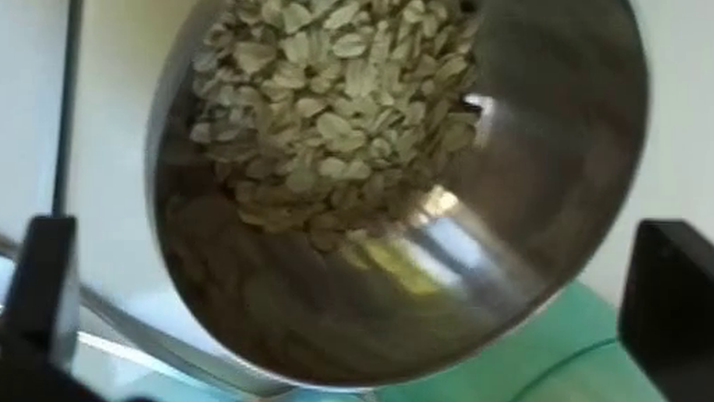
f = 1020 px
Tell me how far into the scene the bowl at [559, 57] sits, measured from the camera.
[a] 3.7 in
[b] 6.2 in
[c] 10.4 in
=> [c] 10.4 in
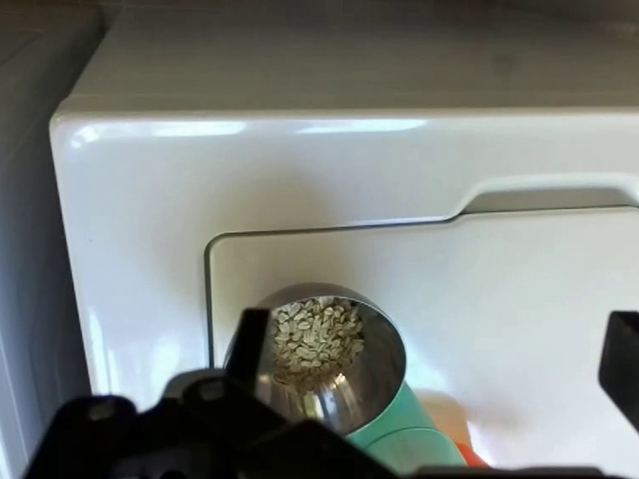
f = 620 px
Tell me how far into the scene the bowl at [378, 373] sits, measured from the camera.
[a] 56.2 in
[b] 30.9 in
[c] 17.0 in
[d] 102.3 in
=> [c] 17.0 in
